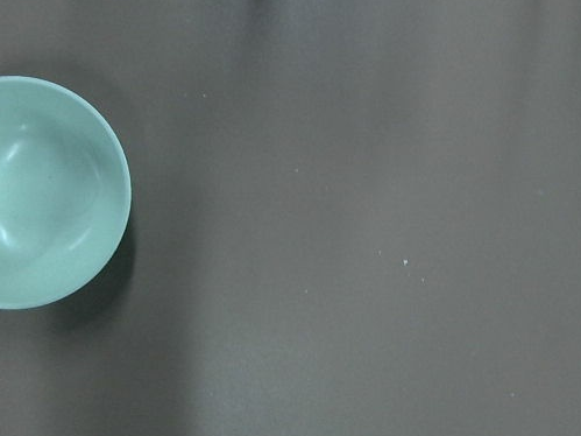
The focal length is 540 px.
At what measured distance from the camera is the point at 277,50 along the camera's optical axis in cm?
37.8

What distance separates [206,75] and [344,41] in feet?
0.331

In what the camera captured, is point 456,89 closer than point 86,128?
No

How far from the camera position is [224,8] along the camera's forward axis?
374 mm

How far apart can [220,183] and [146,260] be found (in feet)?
0.243

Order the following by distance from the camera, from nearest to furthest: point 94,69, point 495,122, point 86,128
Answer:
point 86,128 < point 94,69 < point 495,122

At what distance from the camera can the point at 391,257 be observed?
386 millimetres

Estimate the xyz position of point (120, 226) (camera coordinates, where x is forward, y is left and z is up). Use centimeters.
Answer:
(32.3, 10.2, -0.5)

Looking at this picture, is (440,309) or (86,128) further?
(440,309)

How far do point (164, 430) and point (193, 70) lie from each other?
0.250m

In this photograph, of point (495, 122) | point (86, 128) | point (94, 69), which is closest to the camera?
point (86, 128)

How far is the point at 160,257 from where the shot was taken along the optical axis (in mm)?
373

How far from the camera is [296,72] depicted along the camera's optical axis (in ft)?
1.243

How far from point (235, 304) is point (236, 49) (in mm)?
179

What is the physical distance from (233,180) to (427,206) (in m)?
0.140

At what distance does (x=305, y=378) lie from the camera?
38.2 centimetres

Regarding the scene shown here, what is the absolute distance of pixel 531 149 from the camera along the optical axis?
393 millimetres

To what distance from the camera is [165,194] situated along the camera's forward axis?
1.223 ft

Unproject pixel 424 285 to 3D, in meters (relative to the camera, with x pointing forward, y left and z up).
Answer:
(0.388, -0.096, -0.048)

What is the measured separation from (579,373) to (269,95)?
0.988ft

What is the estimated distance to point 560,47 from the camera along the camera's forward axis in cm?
39.4

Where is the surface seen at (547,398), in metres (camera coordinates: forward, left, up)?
(0.396, -0.186, -0.130)
